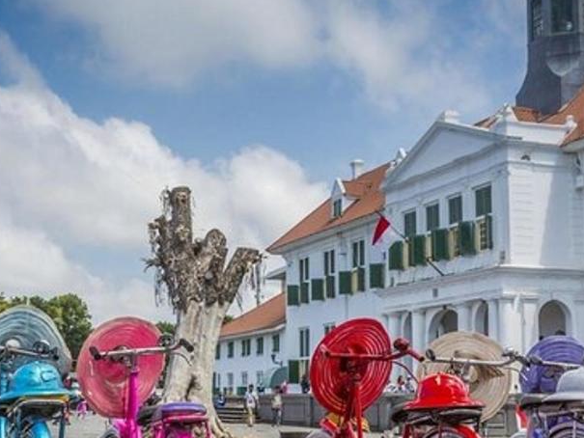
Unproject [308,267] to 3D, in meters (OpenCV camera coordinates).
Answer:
(0.68, 2.07, 47.00)

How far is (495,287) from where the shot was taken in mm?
30516

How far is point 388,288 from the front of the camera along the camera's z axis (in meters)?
36.6

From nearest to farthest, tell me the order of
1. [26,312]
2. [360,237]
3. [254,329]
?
[26,312]
[360,237]
[254,329]

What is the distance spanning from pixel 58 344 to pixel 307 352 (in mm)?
40105

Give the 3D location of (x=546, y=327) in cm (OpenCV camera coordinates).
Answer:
(712, 306, 3176)

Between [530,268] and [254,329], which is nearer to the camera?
[530,268]

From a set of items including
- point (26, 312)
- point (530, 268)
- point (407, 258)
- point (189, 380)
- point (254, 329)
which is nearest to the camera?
point (26, 312)

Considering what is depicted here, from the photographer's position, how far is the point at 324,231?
145ft

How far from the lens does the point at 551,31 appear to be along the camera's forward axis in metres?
37.4

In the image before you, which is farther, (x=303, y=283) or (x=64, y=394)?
(x=303, y=283)

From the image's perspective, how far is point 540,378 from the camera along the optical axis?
7.22m

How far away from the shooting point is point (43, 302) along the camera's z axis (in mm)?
77591

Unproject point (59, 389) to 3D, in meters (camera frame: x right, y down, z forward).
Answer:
(-1.07, 0.78, 5.01)

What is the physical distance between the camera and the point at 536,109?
3761 centimetres

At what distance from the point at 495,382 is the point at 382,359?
1781 millimetres

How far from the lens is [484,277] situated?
1225 inches

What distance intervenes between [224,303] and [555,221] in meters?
13.7

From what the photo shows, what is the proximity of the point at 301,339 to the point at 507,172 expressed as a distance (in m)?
17.8

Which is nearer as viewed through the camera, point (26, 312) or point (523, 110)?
point (26, 312)

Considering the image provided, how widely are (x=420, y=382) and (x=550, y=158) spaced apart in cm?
2633

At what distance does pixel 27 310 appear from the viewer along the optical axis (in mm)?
6445

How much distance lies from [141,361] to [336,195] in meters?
39.3
